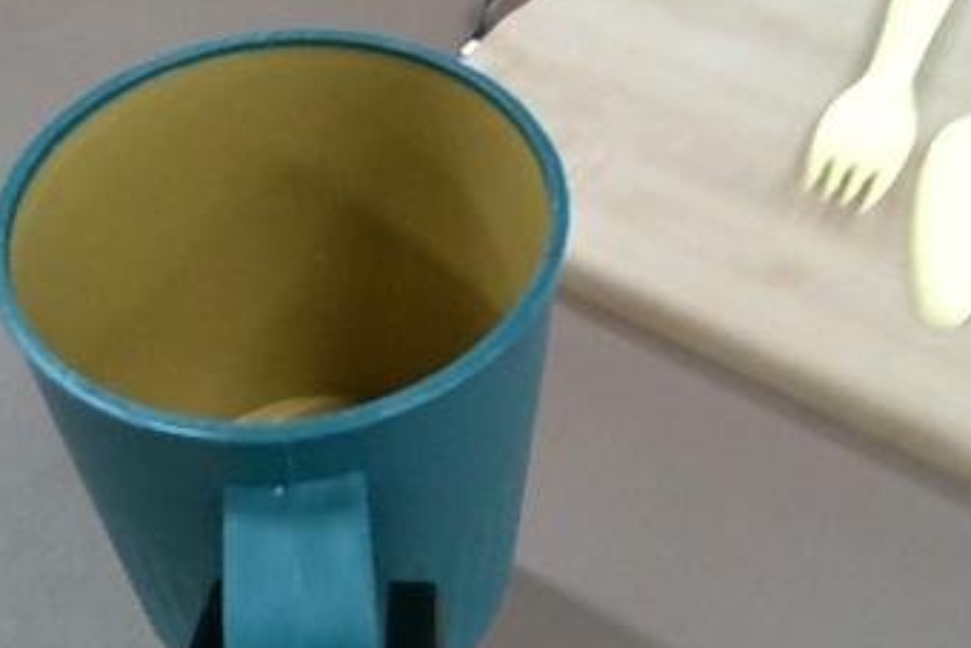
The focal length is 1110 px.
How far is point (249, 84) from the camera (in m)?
0.19
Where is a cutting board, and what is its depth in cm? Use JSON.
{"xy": [683, 58], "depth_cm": 35.2}
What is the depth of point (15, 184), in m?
0.16
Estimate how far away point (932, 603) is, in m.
0.26
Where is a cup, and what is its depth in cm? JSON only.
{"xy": [278, 246], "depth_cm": 21.0}
